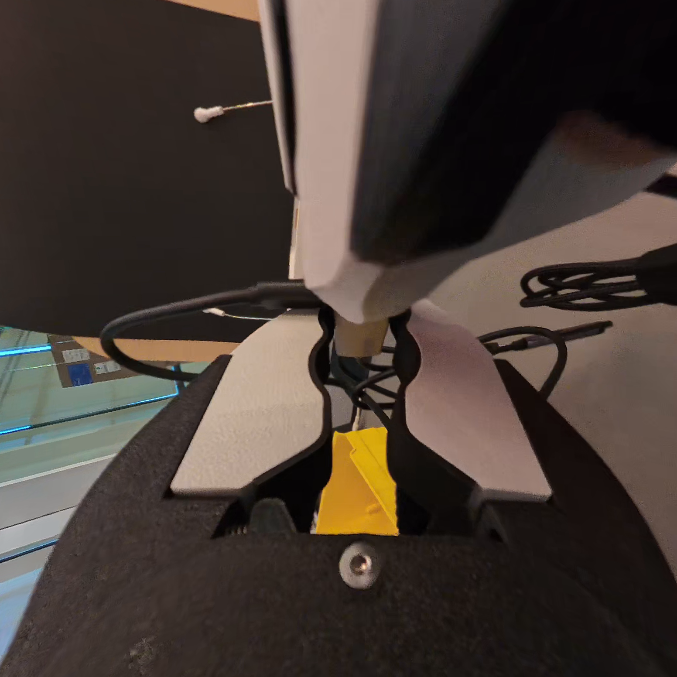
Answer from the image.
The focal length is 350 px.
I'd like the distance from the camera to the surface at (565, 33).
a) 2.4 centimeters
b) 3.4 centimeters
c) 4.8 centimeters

a) 2.4 centimeters

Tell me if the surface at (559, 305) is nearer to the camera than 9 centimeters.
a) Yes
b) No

b) No

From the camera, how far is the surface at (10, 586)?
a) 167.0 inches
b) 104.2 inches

b) 104.2 inches

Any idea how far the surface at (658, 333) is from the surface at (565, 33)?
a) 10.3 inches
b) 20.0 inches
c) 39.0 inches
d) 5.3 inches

a) 10.3 inches

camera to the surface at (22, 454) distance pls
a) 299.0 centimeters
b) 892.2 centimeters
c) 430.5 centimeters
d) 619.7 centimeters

a) 299.0 centimeters

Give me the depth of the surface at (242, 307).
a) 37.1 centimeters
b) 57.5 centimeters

a) 37.1 centimeters

